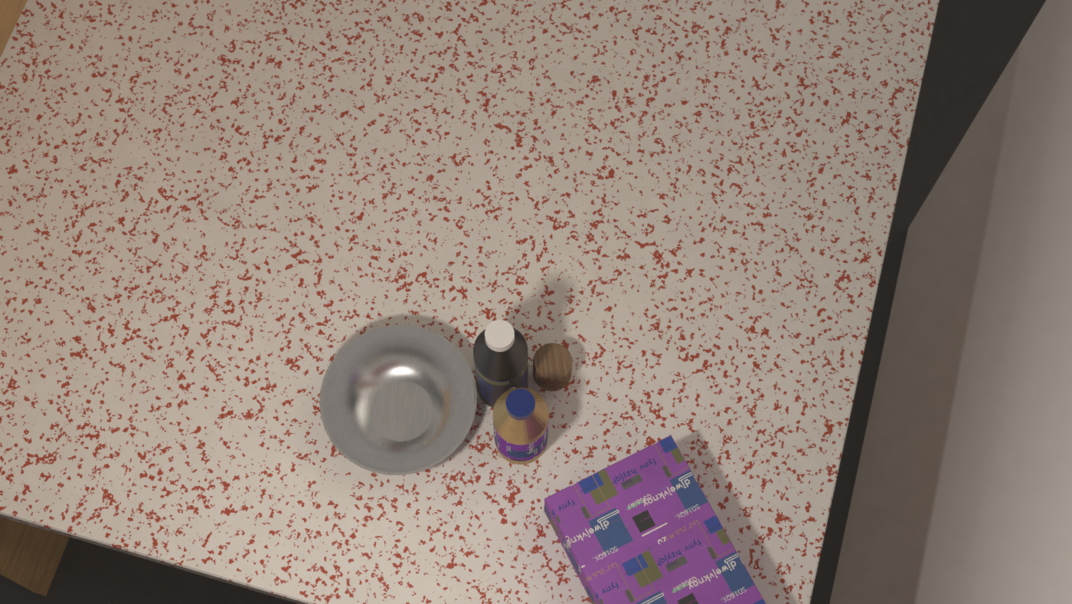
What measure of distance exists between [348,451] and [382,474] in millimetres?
49

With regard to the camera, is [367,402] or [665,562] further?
[367,402]

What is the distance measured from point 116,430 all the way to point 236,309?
188 millimetres

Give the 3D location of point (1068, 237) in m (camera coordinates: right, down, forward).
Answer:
(0.546, -0.066, 1.493)

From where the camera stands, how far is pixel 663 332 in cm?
166.0

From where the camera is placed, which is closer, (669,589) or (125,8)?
(669,589)

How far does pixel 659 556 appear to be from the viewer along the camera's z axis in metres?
1.507

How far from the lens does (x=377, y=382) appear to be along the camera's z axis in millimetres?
1631

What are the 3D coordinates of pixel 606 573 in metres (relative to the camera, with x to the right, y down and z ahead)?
(0.072, 0.280, 1.501)

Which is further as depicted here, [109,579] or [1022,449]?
[109,579]

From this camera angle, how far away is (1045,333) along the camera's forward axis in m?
1.482

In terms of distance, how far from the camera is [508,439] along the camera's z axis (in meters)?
1.518

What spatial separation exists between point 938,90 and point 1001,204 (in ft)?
3.026

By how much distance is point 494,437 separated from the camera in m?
1.615

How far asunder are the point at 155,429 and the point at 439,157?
0.455 metres

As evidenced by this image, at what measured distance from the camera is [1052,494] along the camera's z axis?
1.310 metres

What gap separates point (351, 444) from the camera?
1587mm

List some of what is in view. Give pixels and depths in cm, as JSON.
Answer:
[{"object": "cylinder", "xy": [552, 366], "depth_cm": 160.0}, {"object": "bottle", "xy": [521, 425], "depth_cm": 150.1}]
